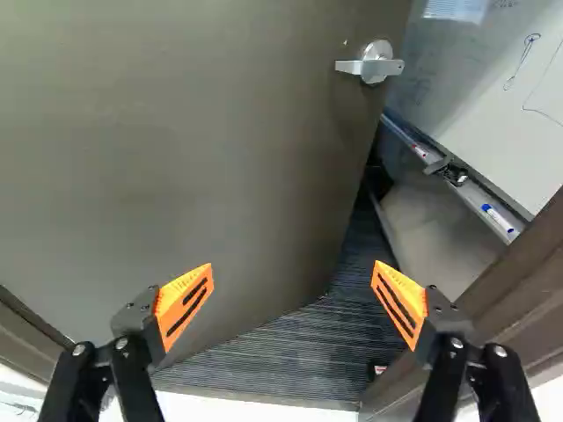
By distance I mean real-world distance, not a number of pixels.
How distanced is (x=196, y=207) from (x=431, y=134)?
107.6 centimetres

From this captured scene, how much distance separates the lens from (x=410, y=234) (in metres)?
1.268

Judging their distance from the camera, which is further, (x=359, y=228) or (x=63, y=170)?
(x=359, y=228)

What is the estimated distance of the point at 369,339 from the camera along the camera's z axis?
3.149ft

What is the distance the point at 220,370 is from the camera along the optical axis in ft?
2.758

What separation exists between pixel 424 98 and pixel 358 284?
40.64 inches

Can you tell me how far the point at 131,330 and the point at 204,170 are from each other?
1.285 ft

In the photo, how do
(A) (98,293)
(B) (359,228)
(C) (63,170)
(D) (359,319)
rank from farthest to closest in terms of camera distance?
(B) (359,228), (D) (359,319), (A) (98,293), (C) (63,170)

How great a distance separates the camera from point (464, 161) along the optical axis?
771 mm

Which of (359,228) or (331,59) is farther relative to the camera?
(359,228)

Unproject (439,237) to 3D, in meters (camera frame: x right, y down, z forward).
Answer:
(0.741, 0.090, 1.028)

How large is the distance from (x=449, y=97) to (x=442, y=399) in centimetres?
115.9

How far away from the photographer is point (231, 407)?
743mm

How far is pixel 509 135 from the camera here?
60.6cm

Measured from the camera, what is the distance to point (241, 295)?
76.8 cm

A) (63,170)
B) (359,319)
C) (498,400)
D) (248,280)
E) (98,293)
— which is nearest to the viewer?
(498,400)

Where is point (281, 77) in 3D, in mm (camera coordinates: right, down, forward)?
(-14, -278, 409)

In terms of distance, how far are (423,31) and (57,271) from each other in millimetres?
1750

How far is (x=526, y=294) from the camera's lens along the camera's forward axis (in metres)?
0.245

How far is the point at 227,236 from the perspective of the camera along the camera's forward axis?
577mm

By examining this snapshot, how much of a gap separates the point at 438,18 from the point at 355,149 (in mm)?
983

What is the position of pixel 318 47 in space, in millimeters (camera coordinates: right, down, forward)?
(57, -336, 406)

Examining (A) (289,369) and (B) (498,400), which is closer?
(B) (498,400)
